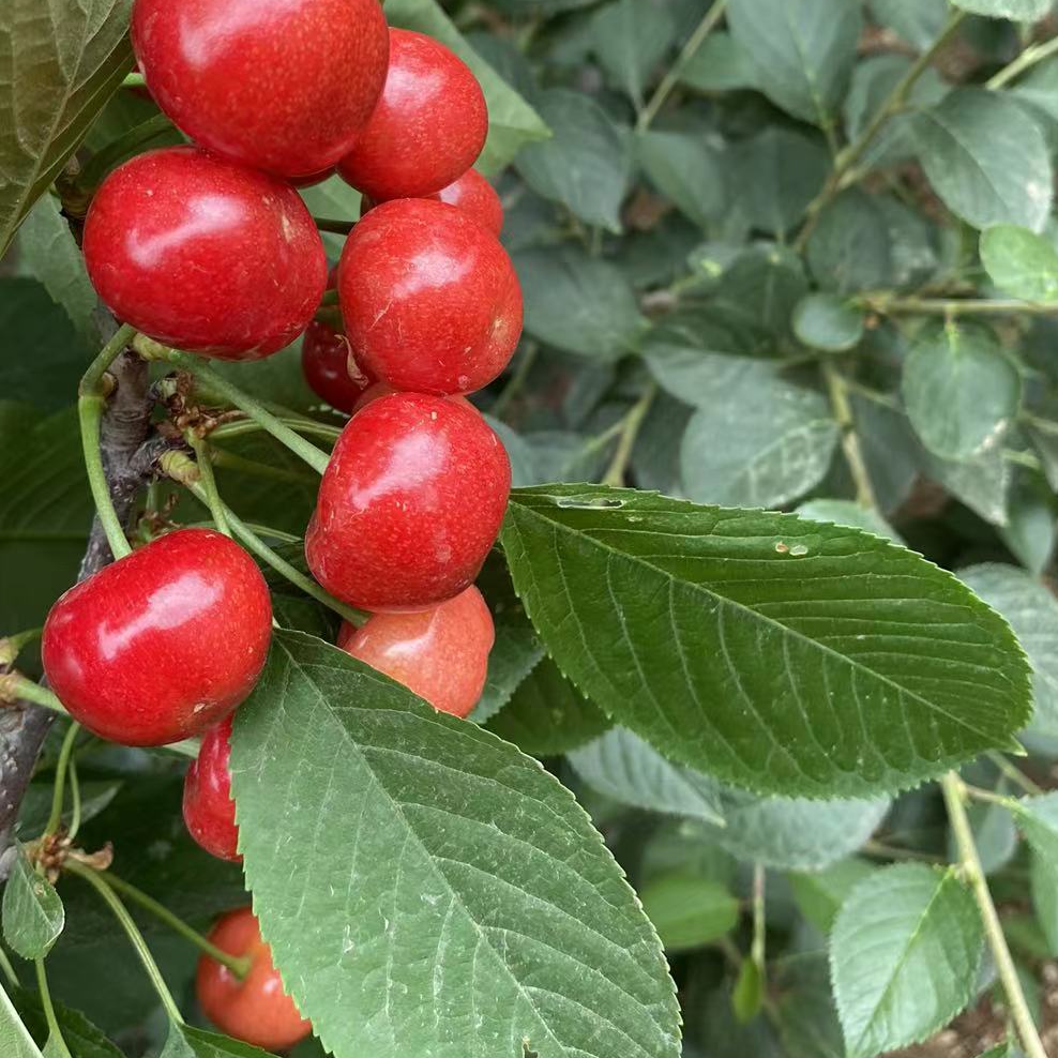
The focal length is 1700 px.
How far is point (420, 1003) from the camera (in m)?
0.174
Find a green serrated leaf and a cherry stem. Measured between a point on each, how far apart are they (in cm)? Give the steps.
Green serrated leaf: at (456, 930), depth: about 17.7 cm
Cherry stem: at (93, 439), depth: about 17.7 cm
Difference across the image: about 6.3 cm
Depth difference = 17.7 - 17.7 = 0.0 cm
Total distance = sqrt(difference across the image^2 + depth difference^2) = sqrt(6.3^2 + 0.0^2) = 6.3 cm
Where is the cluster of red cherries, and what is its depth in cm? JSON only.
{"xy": [361, 353], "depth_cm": 17.5}
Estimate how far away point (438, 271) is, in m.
0.169
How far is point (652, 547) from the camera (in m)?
0.186
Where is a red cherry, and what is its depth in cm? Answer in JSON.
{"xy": [261, 45], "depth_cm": 15.2}
